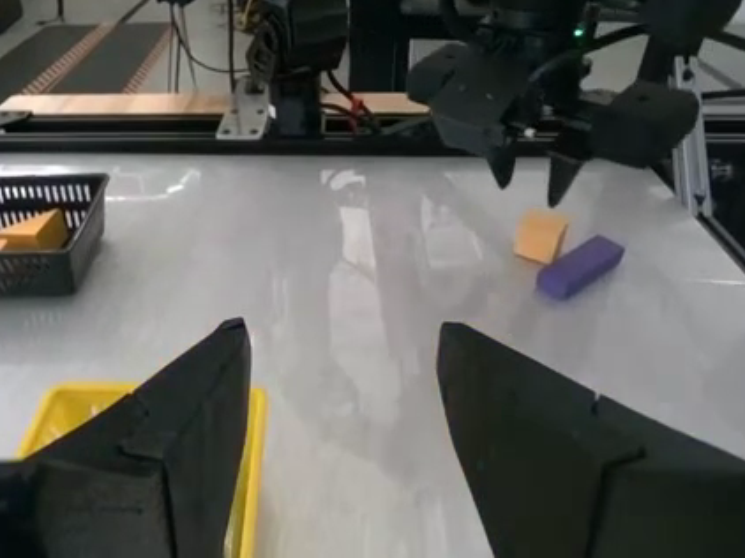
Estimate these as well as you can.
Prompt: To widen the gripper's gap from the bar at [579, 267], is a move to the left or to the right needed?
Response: Left

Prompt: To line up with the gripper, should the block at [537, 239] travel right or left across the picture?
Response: Left

